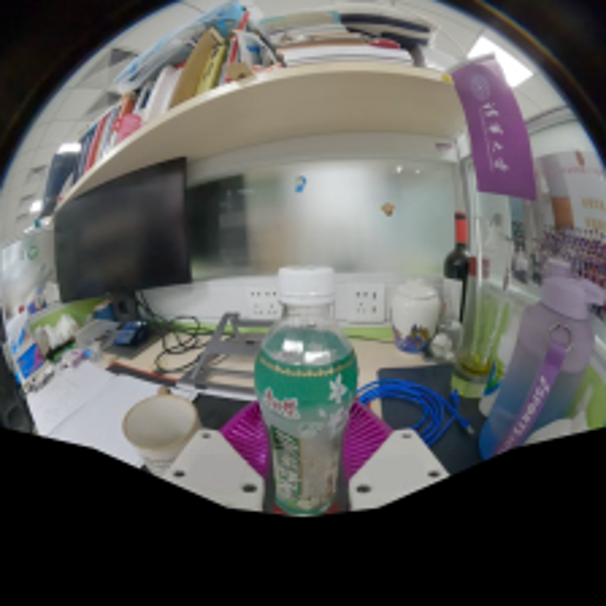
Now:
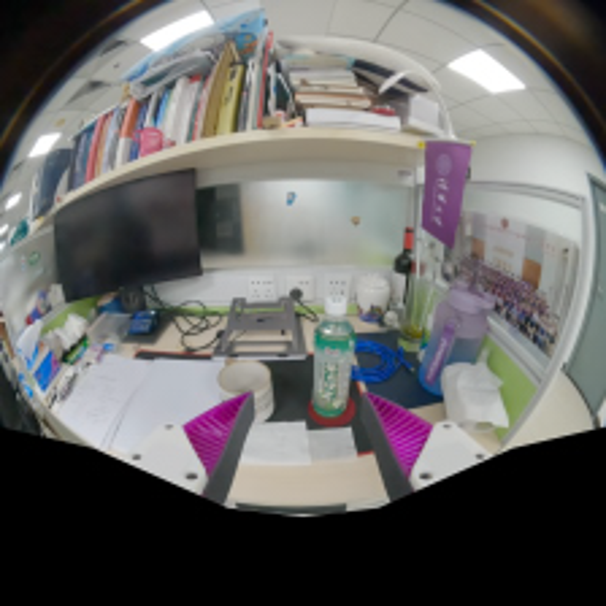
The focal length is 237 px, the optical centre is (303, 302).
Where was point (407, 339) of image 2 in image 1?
[464, 378]
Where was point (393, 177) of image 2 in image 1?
[430, 152]
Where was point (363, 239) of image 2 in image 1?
[401, 235]
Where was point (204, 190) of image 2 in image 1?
[203, 185]
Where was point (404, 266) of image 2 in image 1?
[458, 268]
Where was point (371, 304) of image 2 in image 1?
[414, 324]
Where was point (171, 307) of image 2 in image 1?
[165, 320]
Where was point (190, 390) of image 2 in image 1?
hidden
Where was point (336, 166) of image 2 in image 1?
[355, 140]
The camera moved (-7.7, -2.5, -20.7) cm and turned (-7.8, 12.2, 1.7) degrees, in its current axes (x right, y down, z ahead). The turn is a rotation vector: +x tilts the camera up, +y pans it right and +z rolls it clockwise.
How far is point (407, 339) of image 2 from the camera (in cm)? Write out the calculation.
Match in image 1: (464, 378)
Lens distortion: too large to triangulate
Depth by eye ≈ 56.2 cm
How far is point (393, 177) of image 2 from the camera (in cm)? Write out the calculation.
Match in image 1: (430, 152)
Lens distortion: too large to triangulate
Depth by eye ≈ 60.1 cm
